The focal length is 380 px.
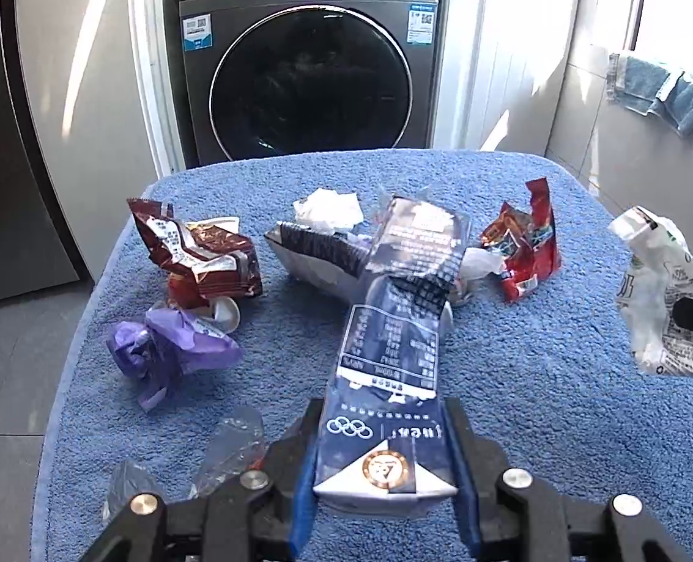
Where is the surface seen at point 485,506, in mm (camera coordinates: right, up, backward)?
(28, -47, -64)

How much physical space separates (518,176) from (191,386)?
0.44 metres

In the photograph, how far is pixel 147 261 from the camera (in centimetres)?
32.6

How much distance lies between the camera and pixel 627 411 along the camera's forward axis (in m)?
0.20

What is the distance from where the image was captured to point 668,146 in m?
0.57

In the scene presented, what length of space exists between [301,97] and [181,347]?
76.3 centimetres

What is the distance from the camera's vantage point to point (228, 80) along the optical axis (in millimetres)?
742

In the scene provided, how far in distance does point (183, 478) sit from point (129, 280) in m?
0.20

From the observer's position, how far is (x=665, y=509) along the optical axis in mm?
137

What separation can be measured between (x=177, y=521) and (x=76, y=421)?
0.21m

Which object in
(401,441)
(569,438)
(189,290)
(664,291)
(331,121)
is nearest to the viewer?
(401,441)

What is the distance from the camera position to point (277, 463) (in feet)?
0.26

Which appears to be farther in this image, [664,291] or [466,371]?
[466,371]

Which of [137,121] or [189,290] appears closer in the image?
[189,290]

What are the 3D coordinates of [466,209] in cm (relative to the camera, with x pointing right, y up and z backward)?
(12.6, 7.7, -38.1)

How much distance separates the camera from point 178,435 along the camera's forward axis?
0.20 metres

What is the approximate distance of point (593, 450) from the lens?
179mm
